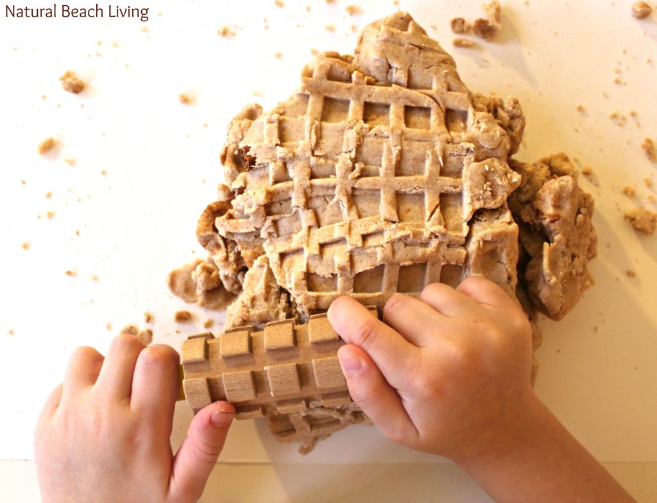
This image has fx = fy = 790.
What's the depth of the wooden rolling pin in this frame? Approximately 0.29 m
Check whether the distance from the camera to the cinnamon-colored dough located at [385, 199] exceeds 0.58 m. (Y/N) N
Relative to the camera, is the surface at [108, 92] farther off than the surface at [229, 242]? (Y/N) Y
Compute the norm of the vector from the cinnamon-colored dough located at [385, 199] to the wooden rolling pin located at [266, 367]. Approximately 0.08 m
does the surface at [28, 197] sit further than 0.2 m away from the lens
(Y/N) Y
How far away does the surface at [444, 22] sit from the point where this was shot? Approximately 0.38 m
